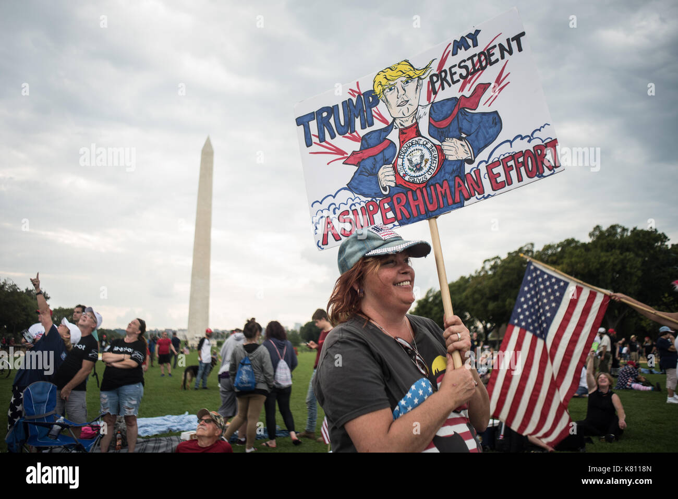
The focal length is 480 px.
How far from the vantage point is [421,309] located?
76.8m

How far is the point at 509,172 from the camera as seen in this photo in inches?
109

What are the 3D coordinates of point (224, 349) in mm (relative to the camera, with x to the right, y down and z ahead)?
(-2556, 2225, 10648)

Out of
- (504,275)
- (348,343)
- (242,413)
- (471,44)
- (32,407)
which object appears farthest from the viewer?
(504,275)

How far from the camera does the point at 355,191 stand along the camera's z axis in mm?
3025

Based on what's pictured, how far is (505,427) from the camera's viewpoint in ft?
27.7

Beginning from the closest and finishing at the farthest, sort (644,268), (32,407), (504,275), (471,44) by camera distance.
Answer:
(471,44), (32,407), (644,268), (504,275)

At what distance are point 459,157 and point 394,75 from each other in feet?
2.28

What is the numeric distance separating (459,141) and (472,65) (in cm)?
46

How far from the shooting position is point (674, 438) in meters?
8.88

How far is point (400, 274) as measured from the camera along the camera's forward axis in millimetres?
2281

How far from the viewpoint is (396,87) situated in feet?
10.0

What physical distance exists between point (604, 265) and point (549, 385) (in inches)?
1382

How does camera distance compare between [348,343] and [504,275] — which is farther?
[504,275]

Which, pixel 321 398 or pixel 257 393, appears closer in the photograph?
pixel 321 398

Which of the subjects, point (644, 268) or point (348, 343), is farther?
point (644, 268)

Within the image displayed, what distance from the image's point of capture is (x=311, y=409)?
370 inches

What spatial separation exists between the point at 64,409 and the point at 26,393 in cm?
81

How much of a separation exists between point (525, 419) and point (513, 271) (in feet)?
139

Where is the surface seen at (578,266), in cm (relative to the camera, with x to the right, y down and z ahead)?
(1880, 135, 3759)

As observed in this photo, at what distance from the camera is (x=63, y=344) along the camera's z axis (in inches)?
301

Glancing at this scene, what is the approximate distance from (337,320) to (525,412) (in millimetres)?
5901
